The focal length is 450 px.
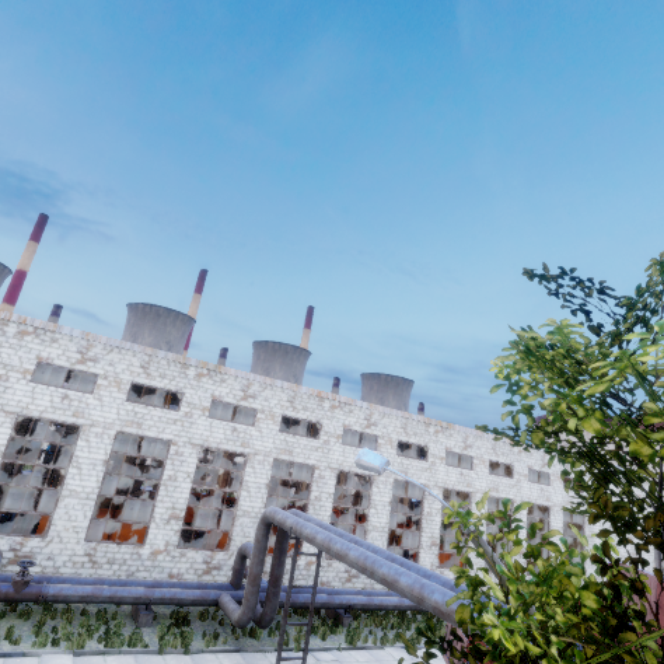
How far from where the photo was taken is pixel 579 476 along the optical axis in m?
5.52

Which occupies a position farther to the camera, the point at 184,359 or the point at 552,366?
the point at 184,359

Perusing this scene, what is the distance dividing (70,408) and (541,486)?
35602 mm

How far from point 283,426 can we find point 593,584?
44772 mm

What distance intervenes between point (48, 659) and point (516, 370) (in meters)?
17.8

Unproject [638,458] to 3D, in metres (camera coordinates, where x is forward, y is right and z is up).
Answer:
(4.57, 2.86, -1.18)

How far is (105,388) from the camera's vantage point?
22498 millimetres

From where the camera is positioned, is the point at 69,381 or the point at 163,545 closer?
the point at 163,545

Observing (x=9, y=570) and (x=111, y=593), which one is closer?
(x=111, y=593)

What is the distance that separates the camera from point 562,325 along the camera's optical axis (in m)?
3.89

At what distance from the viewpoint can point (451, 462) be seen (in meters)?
55.9

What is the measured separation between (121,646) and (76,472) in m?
8.21

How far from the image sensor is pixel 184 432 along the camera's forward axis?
24367mm

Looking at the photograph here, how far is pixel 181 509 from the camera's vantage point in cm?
2384

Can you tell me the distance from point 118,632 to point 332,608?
396 inches

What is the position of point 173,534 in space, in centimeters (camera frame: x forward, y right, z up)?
(2347, -828, -1037)

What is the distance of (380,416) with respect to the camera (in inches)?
1239

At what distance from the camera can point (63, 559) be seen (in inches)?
819

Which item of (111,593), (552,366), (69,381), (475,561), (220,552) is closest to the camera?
(552,366)

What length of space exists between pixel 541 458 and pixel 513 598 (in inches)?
1590

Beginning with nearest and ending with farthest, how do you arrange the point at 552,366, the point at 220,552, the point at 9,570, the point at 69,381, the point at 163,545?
the point at 552,366
the point at 9,570
the point at 163,545
the point at 220,552
the point at 69,381

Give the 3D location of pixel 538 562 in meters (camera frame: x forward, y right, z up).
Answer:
(3.89, 1.63, -1.83)

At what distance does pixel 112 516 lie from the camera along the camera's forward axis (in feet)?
81.8
